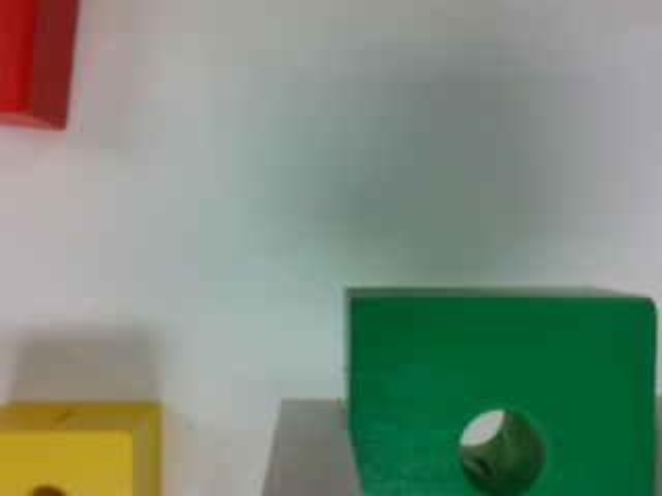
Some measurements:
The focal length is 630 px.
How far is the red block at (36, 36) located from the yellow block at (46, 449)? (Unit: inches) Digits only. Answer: 4.5
